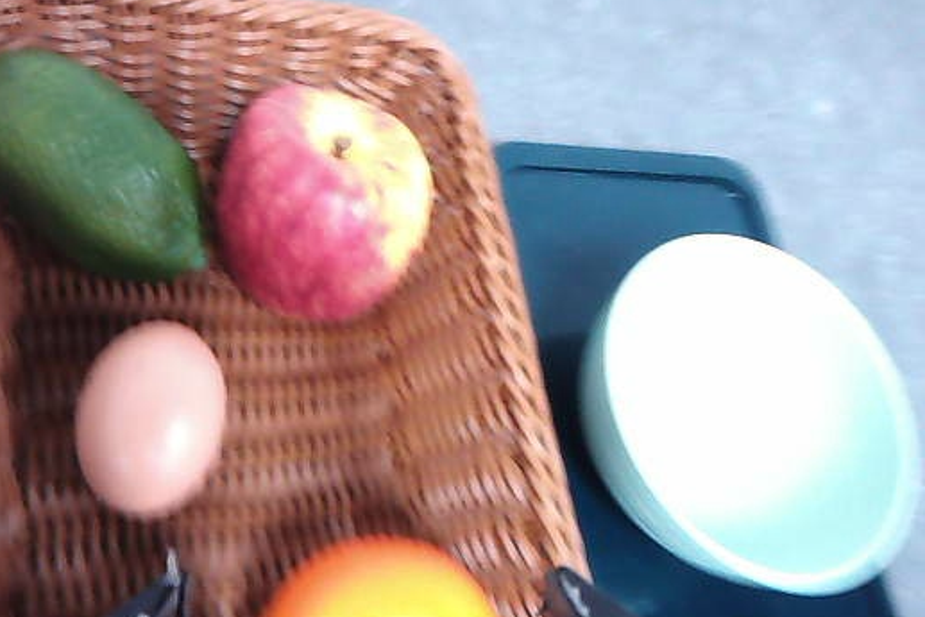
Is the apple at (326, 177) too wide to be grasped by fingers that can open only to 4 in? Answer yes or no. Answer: no
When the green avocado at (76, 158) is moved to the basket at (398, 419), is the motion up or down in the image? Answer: down
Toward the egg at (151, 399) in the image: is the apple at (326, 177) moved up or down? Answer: down
